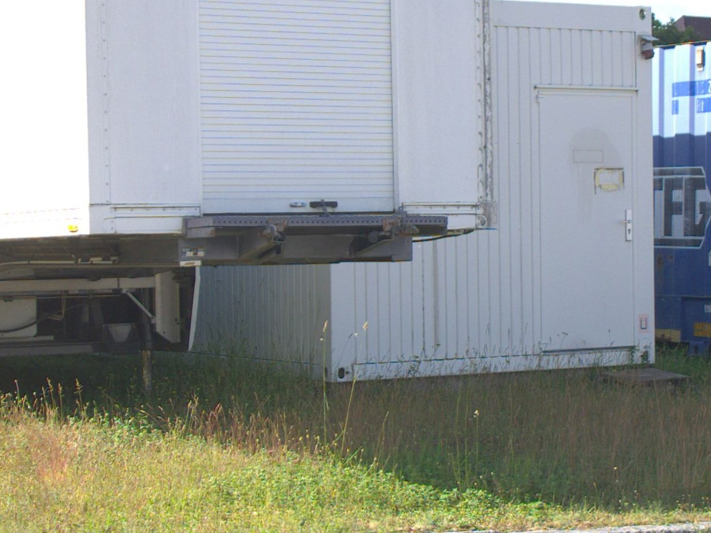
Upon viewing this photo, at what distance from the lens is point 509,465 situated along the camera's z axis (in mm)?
10919

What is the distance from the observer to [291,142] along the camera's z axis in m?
10.8

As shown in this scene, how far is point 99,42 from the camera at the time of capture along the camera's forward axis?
10114 millimetres

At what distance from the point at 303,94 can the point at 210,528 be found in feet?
8.44

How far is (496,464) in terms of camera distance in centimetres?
1079

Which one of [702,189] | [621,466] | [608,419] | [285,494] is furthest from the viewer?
[702,189]

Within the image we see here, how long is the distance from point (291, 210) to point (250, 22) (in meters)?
1.01

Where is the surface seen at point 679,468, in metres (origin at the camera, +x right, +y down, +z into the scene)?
(1.75, 1.09, 10.94)

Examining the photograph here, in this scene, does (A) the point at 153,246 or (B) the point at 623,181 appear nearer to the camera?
(A) the point at 153,246

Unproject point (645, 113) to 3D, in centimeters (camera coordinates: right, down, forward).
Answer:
(228, -119, 1594)

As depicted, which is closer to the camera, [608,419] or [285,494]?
[285,494]

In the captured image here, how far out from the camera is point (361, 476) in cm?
1037

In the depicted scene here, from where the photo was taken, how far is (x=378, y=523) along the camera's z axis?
32.0 feet

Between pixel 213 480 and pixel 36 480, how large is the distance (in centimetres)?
96

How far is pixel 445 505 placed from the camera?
32.8 ft

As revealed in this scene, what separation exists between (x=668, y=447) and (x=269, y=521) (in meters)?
3.11

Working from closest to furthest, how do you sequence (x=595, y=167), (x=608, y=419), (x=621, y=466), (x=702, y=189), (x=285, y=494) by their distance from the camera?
(x=285, y=494)
(x=621, y=466)
(x=608, y=419)
(x=595, y=167)
(x=702, y=189)

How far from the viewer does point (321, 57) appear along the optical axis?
35.5 feet

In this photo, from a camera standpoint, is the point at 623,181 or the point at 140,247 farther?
the point at 623,181

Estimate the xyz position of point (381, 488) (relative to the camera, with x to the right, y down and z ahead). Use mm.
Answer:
(130, 1112, 10151)

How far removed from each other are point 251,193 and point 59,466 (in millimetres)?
1770

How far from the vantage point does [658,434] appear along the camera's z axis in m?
12.0

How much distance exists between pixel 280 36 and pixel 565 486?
9.11 feet
